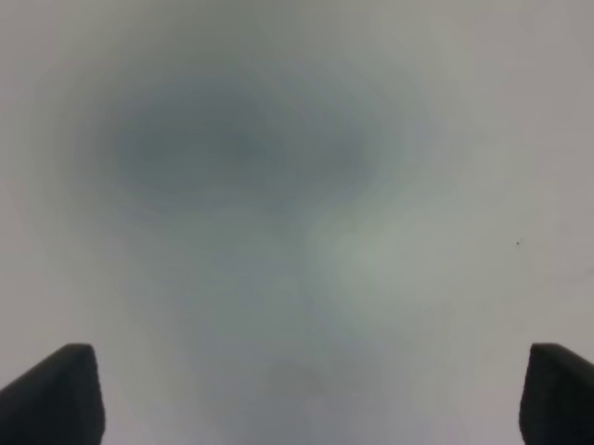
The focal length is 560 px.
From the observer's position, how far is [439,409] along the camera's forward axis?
0.322 metres

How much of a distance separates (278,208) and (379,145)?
0.061 metres

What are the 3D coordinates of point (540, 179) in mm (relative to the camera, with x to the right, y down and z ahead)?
(125, -20, 290)

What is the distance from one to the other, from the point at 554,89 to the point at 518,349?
0.139 metres

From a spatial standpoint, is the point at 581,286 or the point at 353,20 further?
the point at 581,286

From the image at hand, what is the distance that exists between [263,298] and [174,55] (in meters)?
0.134

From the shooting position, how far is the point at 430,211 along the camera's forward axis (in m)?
0.295

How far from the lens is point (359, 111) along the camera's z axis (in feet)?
0.925

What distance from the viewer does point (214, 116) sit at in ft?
0.929

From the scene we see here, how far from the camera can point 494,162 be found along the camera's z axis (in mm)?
288

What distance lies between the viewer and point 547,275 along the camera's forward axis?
303 mm

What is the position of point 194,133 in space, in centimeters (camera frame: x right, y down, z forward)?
(-5.1, -4.4, 28.5)

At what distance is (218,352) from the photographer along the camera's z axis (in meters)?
0.315

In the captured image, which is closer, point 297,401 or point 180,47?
point 180,47

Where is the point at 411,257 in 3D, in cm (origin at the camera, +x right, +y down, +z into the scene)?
(6.2, 2.0, 30.1)

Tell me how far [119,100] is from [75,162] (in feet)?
0.130

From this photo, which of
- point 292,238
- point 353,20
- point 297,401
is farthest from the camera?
point 297,401

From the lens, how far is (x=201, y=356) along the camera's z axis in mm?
316

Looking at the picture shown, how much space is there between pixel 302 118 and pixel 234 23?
55mm

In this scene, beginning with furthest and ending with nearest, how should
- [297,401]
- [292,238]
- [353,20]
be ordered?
[297,401] > [292,238] > [353,20]

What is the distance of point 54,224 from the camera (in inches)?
11.74

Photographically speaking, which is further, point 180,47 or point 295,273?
point 295,273

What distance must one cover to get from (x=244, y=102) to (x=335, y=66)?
0.048 meters
